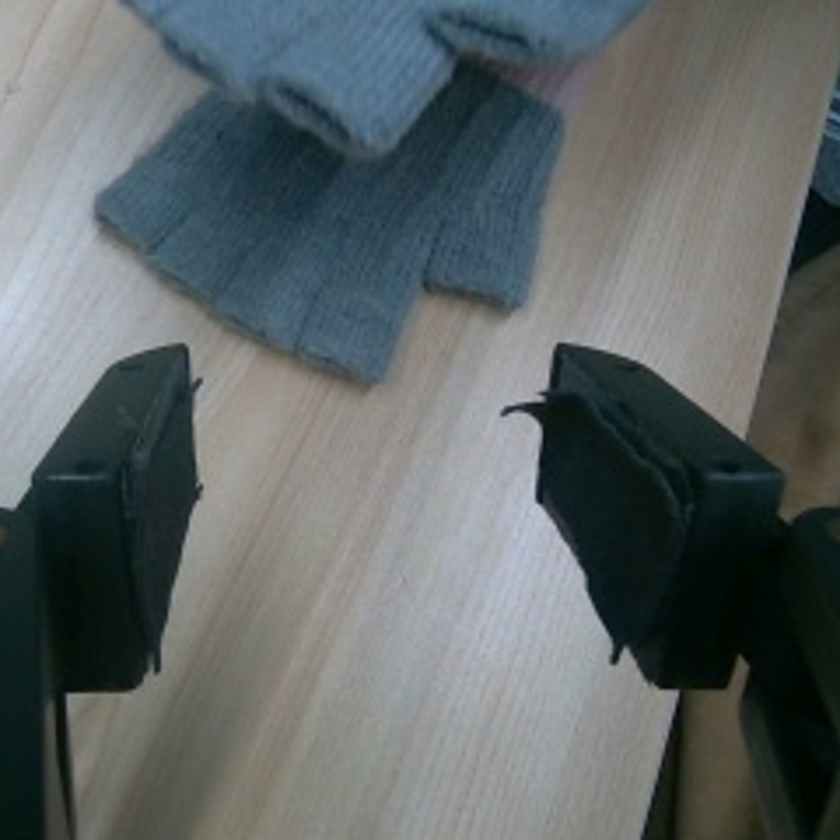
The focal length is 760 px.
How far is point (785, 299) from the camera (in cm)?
26.8
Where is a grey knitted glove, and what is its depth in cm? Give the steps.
Pixel: (299, 236)
Endpoints: (146, 252), (536, 213)
Size in the image = sqrt((536 - 146)^2 + (252 - 213)^2) = 392 px
Real size ≈ 11.4 cm
Depth = focal length * real size / size in the image = 760 * 11.4 / 392 = 22.1 cm
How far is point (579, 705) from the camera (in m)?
0.183
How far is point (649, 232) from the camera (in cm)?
22.9
